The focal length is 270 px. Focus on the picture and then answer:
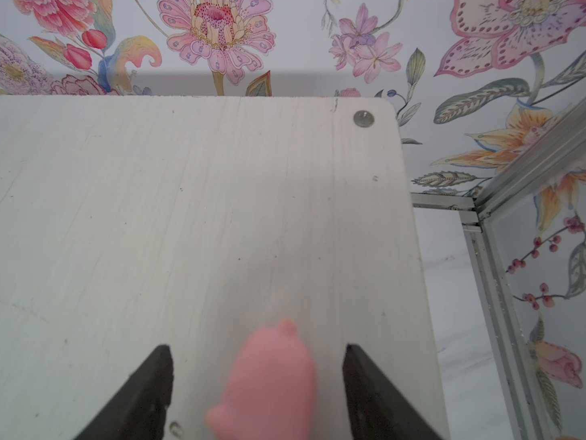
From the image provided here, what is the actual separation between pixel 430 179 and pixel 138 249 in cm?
56.1

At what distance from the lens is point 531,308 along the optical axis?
0.50 m

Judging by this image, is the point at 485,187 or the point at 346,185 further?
the point at 485,187

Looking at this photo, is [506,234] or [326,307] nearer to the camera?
[326,307]

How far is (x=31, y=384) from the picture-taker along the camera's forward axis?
104 millimetres

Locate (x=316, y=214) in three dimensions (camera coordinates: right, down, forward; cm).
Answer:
(1.1, -0.3, 14.4)

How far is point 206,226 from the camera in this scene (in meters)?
0.14

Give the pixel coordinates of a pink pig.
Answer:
(268, 394)

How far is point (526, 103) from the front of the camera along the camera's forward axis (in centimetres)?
40.7

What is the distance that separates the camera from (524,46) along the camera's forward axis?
343 mm

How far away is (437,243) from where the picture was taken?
20.51 inches

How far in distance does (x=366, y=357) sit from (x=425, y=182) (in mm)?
547

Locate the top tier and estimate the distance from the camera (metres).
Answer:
(89, 227), 0.136 metres

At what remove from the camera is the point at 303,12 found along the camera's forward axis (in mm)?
316

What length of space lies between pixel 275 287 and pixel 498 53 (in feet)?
1.31

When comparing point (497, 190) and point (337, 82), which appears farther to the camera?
point (497, 190)

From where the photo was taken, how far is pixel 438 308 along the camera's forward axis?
1.557 ft

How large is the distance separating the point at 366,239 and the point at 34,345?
0.16m

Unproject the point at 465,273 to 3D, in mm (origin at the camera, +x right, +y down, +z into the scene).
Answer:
(280, 81, 499)
